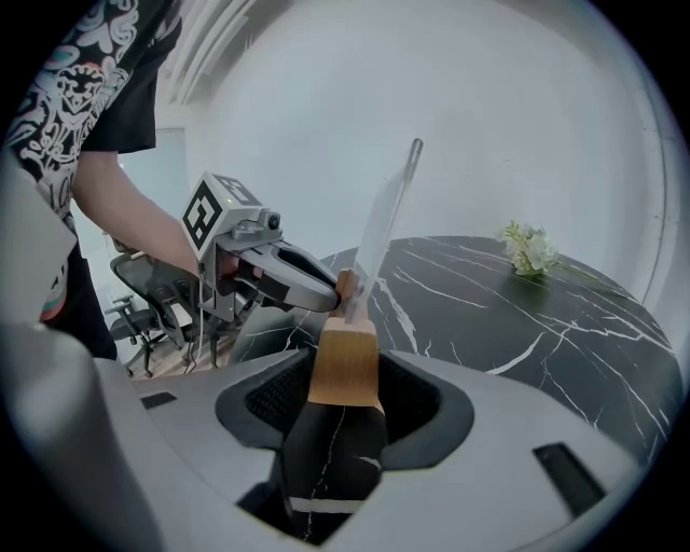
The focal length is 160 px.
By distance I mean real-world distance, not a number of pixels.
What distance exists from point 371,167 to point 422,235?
1.168 ft

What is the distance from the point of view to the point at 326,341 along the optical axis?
0.101m

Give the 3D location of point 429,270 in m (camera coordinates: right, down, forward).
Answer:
(0.171, -0.008, 0.307)

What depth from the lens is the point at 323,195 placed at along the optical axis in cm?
77.7

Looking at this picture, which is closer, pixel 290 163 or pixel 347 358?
pixel 347 358

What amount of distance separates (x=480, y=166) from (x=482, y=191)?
0.089 m

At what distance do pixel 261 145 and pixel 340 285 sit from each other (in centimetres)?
116.6

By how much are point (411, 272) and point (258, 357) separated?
290 mm

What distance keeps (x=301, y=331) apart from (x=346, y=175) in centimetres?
71.5

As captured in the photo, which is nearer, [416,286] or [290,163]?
[416,286]

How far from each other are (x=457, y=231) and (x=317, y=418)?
69.1 centimetres

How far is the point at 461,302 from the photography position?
19.2 centimetres

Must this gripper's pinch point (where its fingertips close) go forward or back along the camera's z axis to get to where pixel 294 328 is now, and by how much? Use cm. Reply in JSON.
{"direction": "forward", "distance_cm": 9.4}

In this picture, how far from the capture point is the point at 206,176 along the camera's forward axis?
0.382 ft

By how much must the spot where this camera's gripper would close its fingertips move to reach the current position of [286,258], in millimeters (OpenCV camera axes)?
(-66, -73, 89)

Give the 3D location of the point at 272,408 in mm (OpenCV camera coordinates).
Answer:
(-37, 69, 65)

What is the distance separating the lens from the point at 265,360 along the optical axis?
8.5 cm

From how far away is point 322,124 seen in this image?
616mm

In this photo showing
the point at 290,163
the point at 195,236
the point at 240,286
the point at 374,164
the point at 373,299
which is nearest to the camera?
the point at 195,236

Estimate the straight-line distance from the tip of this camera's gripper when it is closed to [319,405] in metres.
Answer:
0.059

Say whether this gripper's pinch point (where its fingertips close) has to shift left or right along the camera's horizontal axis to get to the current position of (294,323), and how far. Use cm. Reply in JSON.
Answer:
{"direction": "left", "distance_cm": 6.0}

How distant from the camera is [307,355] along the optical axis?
0.333ft

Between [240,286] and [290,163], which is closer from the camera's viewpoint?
[240,286]

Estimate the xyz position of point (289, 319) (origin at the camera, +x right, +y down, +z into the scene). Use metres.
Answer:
(-0.078, 0.065, 0.219)

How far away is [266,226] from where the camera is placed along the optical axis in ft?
0.581

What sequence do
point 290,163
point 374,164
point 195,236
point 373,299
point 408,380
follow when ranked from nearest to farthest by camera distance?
point 408,380 < point 195,236 < point 373,299 < point 374,164 < point 290,163

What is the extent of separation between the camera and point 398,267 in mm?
342
